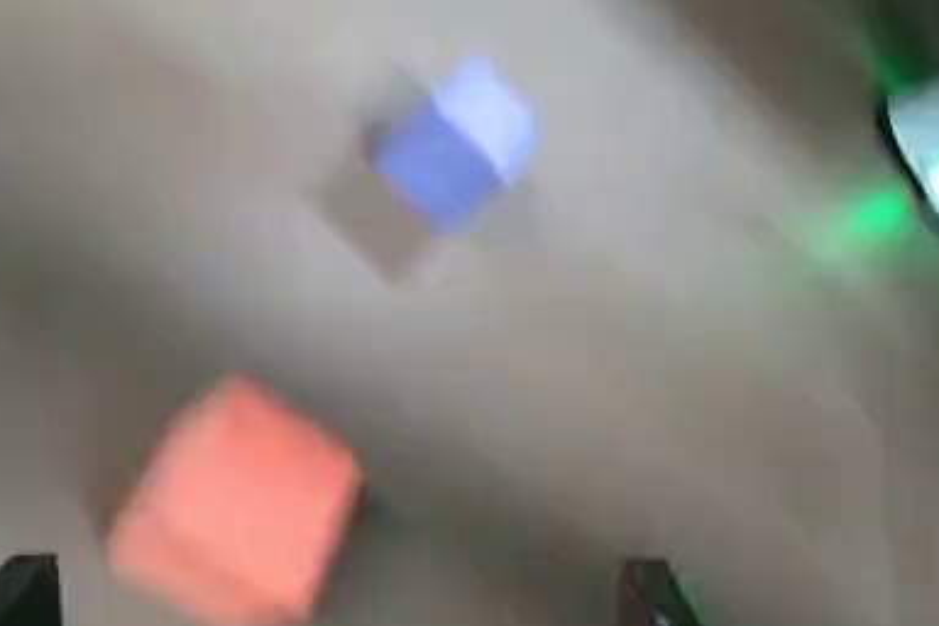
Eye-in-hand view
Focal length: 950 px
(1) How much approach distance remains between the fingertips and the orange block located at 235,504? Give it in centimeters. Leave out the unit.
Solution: 17.5
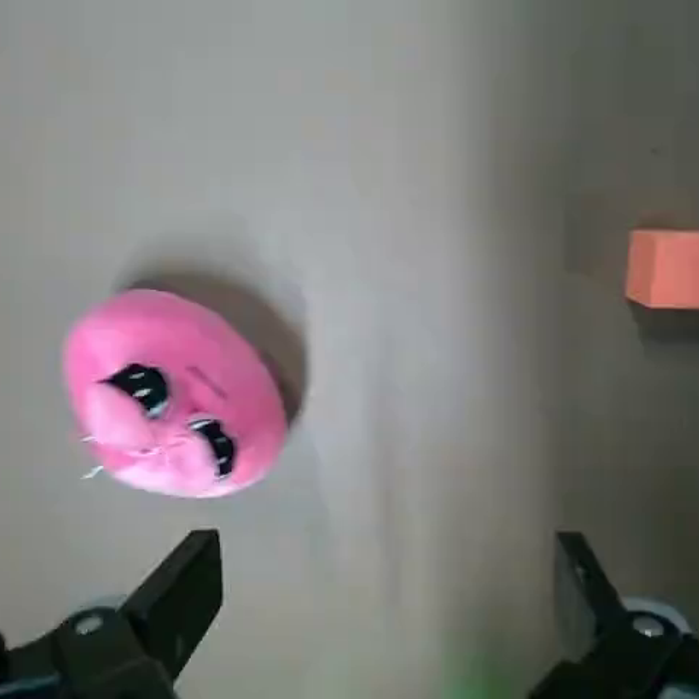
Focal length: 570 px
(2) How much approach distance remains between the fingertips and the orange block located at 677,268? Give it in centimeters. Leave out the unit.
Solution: 32.6
